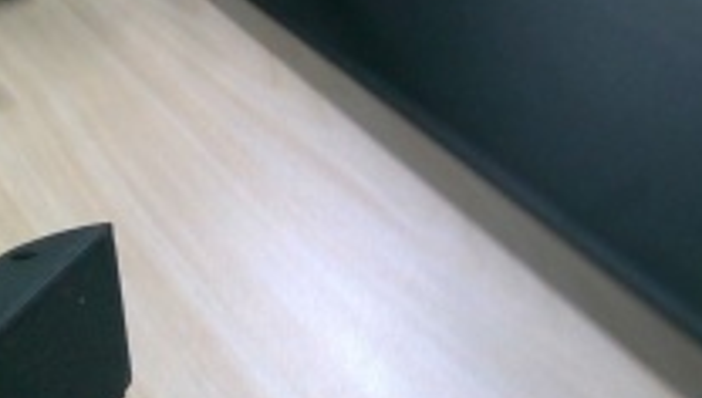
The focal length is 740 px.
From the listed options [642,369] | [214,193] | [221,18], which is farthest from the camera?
[221,18]

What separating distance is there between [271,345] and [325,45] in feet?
0.550

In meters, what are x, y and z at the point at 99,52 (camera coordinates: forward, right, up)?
(0.416, -0.137, 0.081)

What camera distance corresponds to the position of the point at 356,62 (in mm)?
378

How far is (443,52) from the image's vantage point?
0.379m

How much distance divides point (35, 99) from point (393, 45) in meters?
0.188

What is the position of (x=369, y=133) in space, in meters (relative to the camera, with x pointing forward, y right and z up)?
(0.358, 0.010, 0.032)

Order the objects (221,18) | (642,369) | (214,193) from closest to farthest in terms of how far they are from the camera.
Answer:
(642,369) < (214,193) < (221,18)

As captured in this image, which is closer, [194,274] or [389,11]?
[194,274]

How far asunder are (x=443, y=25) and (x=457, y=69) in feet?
0.118

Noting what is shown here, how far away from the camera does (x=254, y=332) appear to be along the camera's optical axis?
29.5 cm

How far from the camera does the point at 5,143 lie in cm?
37.5

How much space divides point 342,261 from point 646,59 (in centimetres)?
19.0

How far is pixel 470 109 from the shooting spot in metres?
0.350

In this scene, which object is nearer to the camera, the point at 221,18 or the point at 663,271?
the point at 663,271

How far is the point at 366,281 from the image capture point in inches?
12.01

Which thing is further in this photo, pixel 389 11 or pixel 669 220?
pixel 389 11

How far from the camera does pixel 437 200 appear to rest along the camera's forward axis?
12.94 inches

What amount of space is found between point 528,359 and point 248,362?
0.353 ft

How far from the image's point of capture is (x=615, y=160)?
32.4 cm

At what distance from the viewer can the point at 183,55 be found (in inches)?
15.99

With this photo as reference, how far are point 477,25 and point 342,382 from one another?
0.210m

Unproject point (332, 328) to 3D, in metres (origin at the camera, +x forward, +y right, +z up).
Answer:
(0.293, -0.007, -0.052)
